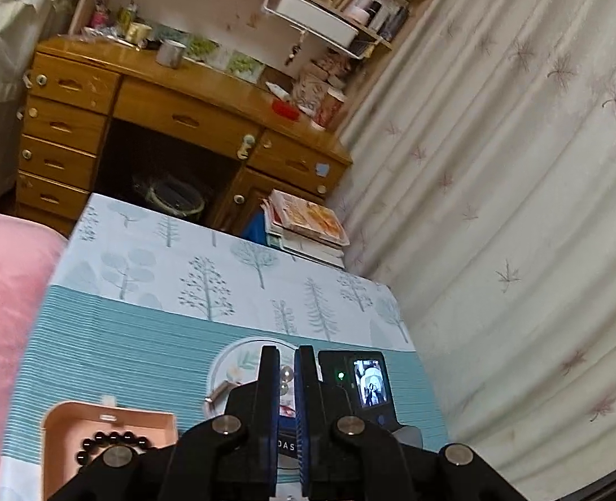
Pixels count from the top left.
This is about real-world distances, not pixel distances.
The Euclidean distance from pixel (134, 165) to pixel (165, 393) measures 120 cm.
Pixel (134, 165) sits 128 cm from the camera.
Of pixel (287, 315) and pixel (66, 13), the one nearer the lens is pixel (287, 315).
The z-distance from the camera to pixel (300, 167) is 121 cm.
From where the picture was taken, pixel (34, 193) is about 101 cm away.
